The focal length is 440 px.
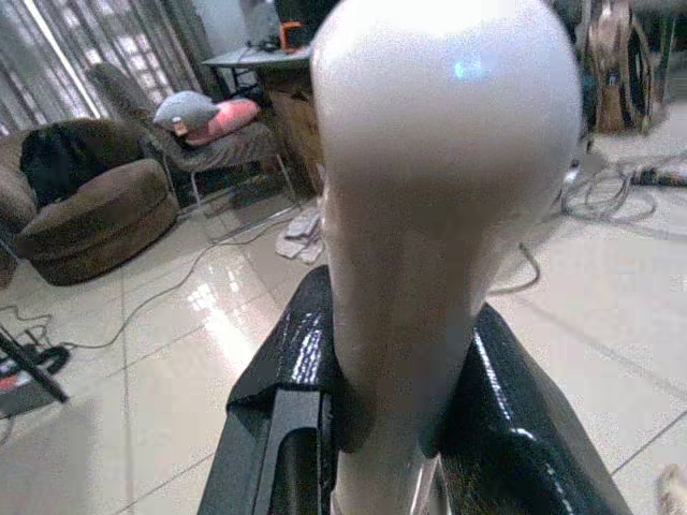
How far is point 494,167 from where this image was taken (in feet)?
0.213

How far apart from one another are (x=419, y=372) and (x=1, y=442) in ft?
5.247

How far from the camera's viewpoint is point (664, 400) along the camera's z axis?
81.1 centimetres

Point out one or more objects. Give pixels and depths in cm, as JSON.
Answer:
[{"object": "pale broom handle", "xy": [440, 161], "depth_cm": 6.4}]

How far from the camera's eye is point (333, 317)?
0.211 ft

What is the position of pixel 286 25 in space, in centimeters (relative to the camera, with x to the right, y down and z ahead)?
(-18.4, -68.6, 128.5)

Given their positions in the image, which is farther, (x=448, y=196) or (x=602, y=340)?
(x=602, y=340)

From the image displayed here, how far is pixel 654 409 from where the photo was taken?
805mm

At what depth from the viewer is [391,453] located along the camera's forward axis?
0.232 ft

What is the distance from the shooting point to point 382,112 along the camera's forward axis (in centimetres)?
6.5

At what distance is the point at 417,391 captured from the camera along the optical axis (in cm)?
6.2

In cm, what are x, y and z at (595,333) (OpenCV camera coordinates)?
(54.0, 16.6, 95.3)

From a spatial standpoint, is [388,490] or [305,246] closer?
[388,490]

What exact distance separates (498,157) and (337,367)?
3.9cm

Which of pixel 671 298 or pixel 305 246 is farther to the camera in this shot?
pixel 305 246

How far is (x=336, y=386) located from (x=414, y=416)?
1.2cm

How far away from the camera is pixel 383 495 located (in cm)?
8.1
